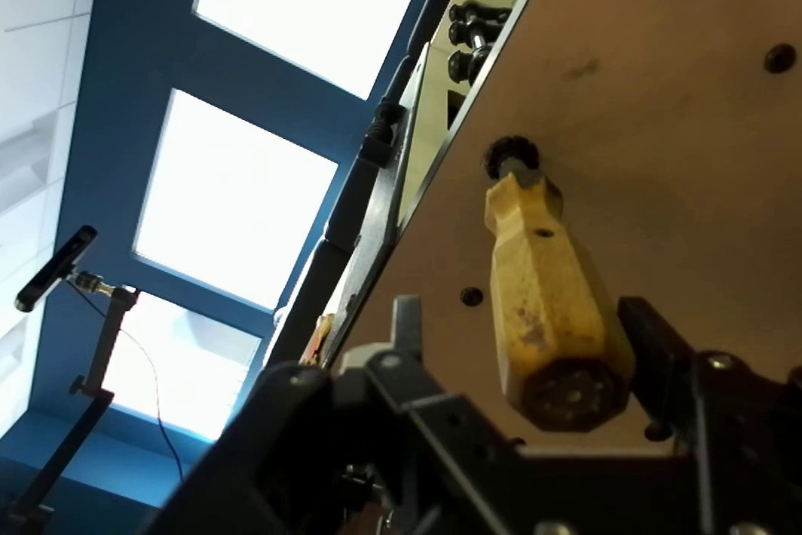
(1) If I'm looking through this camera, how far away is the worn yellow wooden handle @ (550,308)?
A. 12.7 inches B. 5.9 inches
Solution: B.
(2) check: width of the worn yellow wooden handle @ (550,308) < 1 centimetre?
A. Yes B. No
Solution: B.
